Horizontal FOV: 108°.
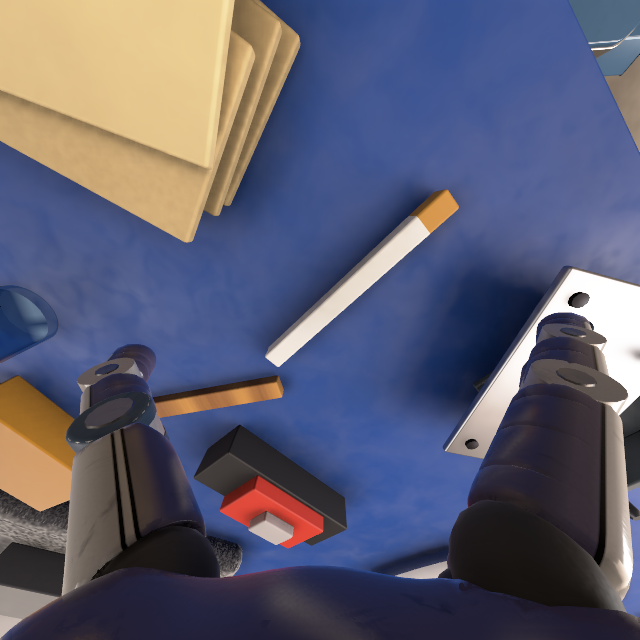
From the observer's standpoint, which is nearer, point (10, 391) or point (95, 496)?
point (95, 496)

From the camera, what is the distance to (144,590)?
3.0 cm

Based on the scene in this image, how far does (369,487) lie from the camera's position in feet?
0.973

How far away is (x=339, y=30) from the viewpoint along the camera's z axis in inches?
5.10

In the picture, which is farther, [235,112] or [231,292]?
[231,292]

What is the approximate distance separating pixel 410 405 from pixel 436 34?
274mm

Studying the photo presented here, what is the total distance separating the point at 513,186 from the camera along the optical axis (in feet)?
0.520

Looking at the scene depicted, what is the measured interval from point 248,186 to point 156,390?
0.218m

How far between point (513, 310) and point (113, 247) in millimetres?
329

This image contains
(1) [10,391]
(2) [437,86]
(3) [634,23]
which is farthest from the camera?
(3) [634,23]

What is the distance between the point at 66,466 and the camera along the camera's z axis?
23.4 centimetres

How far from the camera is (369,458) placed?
27.4 cm

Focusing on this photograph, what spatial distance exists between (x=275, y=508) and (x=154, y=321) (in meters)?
0.217

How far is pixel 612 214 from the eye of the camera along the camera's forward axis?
16.4cm

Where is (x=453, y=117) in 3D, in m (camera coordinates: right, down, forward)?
(0.083, -0.127, 0.144)

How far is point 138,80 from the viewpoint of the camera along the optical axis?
4.08 inches

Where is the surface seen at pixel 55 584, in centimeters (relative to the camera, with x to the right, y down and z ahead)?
(-33.1, 33.1, 28.8)

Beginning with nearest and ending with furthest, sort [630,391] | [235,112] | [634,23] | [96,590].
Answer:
[96,590] < [235,112] < [630,391] < [634,23]

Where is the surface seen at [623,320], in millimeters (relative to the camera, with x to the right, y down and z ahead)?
(193, 0, 147)

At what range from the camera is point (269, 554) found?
1.219 feet

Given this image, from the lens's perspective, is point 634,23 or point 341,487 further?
point 634,23

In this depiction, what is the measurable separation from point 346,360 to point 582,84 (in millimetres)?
236

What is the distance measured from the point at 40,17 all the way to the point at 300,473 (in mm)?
368
